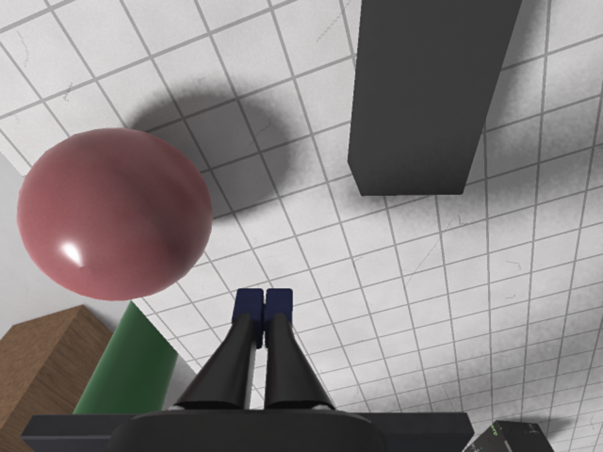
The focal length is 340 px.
Prompt: Camera-wise, pixel (317, 176) or the ball at (114, 214), which is closer?
Response: the ball at (114, 214)

Prompt: How far away does the block at (424, 91) sit from the point where this was shot? (Unit: m)
Response: 0.113 m

Prompt: Is pixel (239, 184) farther from the camera than pixel (458, 139), or is it the other way around?
Response: pixel (239, 184)

Prompt: Compute the norm of the vector from the block at (424, 91) to pixel (366, 24). (Unit: m)
Response: 0.034 m

Prompt: Between pixel (366, 24) and pixel (511, 185), what's closest to the camera?
Response: pixel (366, 24)

Prompt: Can you measure the ball at (114, 214) to pixel (339, 174)? (Unit: m)
Response: 0.101 m

